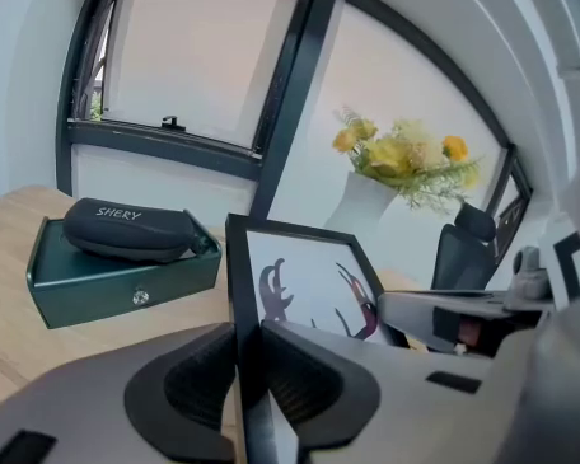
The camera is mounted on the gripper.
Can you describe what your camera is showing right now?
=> My gripper is closed around the edge of a black picture frame on a table, with a dark case on a green box to the left and yellow flowers in a white vase behind, near some windows.
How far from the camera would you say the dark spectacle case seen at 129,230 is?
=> 5.9 in
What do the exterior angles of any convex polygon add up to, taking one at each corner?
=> They always add up to 360 degrees.
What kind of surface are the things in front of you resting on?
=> A light wooden tabletop.
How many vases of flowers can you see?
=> There is one vase of flowers.
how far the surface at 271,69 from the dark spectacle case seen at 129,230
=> 33.1 in
